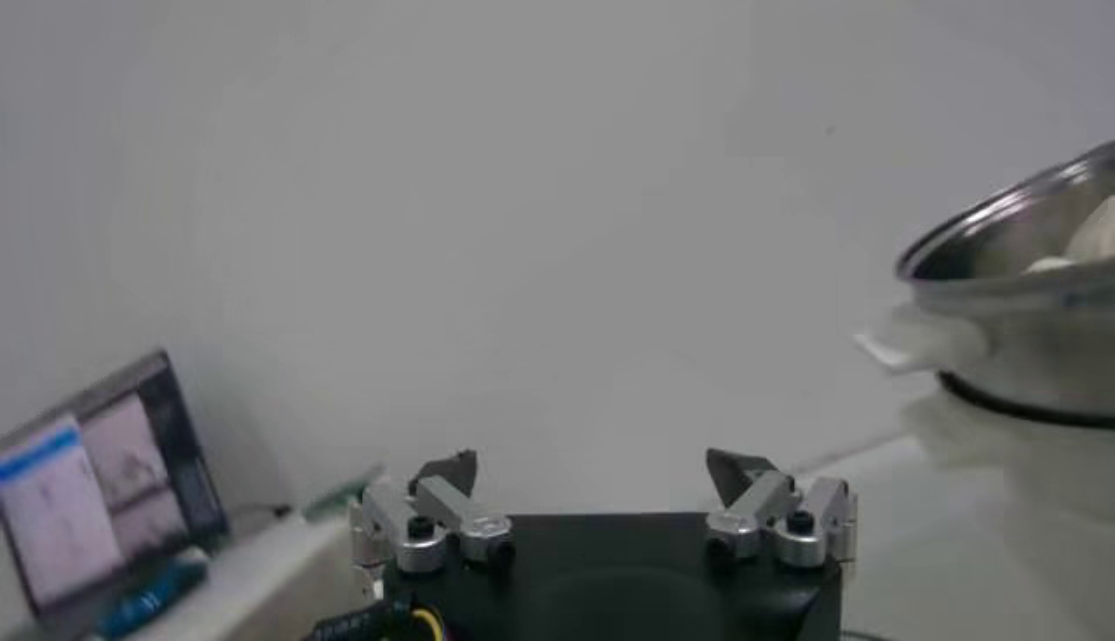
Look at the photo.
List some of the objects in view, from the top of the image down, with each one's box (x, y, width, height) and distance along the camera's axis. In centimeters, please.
silver metal pot: [855, 143, 260, 282], 24.5 cm
white object: [854, 303, 136, 71], 29.9 cm
laptop: [0, 352, 228, 287], 69.8 cm

